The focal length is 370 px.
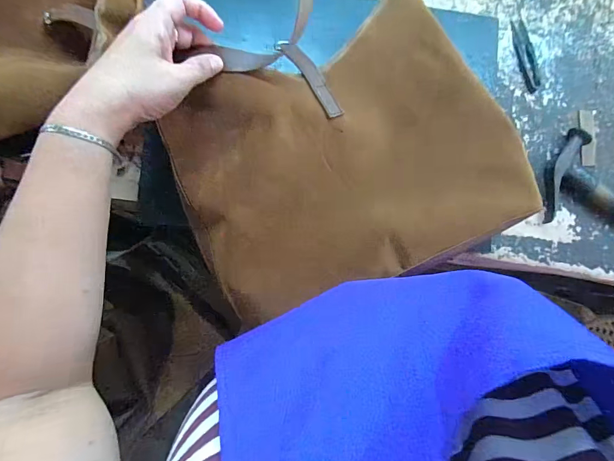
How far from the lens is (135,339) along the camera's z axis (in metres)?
0.503

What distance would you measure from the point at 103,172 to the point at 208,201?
10.1 centimetres

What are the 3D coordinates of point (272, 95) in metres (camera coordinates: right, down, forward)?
(-0.032, -0.127, 0.353)

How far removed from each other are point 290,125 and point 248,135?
41 mm

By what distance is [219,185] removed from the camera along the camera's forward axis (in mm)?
354

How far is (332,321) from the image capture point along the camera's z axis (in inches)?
9.20

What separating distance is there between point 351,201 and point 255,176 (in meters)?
0.096

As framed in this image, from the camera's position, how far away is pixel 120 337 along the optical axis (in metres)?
0.483

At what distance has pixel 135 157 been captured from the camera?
434 millimetres

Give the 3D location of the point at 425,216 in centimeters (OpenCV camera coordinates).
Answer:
(11.8, -1.4, 35.9)

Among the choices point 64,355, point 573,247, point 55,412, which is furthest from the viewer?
point 573,247

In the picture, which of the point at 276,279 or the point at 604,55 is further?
the point at 604,55

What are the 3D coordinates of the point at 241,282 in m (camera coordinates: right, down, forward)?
(-0.063, 0.051, 0.356)

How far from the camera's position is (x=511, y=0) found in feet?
1.644

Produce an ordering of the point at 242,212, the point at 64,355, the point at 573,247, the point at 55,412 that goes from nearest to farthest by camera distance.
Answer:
the point at 55,412 < the point at 64,355 < the point at 242,212 < the point at 573,247

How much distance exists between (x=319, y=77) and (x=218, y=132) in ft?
0.386

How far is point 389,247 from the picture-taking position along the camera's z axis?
35.3 cm

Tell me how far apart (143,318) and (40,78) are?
1.016ft

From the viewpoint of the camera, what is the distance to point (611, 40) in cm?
50.6

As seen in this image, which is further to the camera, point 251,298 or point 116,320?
point 116,320

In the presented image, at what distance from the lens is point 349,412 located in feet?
0.583

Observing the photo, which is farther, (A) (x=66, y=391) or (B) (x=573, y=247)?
(B) (x=573, y=247)

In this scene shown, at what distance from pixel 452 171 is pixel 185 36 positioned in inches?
10.90
